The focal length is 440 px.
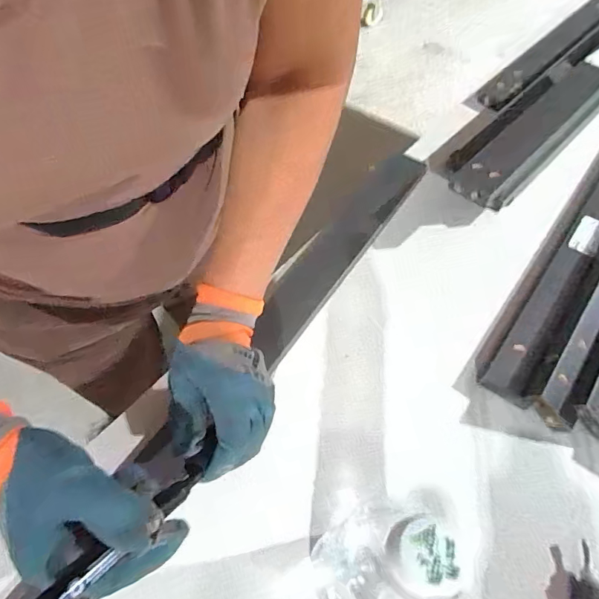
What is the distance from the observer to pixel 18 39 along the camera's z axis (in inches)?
6.69

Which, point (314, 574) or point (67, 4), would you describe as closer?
point (67, 4)

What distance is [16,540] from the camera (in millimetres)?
219

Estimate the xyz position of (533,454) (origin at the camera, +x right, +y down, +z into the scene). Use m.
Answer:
(0.218, 0.149, 0.435)

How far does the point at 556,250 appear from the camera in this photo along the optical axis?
0.563 meters

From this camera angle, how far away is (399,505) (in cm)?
39.3

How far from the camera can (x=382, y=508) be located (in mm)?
391

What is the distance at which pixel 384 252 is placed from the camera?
567mm

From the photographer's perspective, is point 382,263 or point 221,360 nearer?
point 221,360

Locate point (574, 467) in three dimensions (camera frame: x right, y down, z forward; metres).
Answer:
(0.251, 0.158, 0.430)

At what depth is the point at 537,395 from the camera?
44.1 cm

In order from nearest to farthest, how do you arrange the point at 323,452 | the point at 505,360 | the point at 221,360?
the point at 221,360 → the point at 323,452 → the point at 505,360

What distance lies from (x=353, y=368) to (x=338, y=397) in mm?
38

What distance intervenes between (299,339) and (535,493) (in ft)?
0.856

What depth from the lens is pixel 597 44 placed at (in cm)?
75.3

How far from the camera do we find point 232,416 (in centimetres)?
31.4

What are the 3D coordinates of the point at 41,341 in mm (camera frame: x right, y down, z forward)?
(-312, 51, 493)

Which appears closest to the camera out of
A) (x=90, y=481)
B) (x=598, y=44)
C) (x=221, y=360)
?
(x=90, y=481)

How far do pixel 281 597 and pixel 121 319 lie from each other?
0.313m

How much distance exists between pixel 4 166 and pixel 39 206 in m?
0.058

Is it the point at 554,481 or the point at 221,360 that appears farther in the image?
the point at 554,481

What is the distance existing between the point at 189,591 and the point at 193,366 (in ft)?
0.644

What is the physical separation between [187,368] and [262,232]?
0.122 meters
